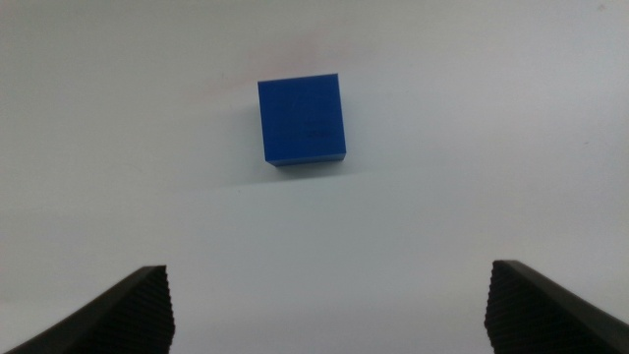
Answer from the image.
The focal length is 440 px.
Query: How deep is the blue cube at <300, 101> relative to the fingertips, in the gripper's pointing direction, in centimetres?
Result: It's 16.4 centimetres.
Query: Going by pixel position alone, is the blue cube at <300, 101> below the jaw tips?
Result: No.
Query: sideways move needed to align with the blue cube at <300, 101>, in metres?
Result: 0.015 metres left, more or less.
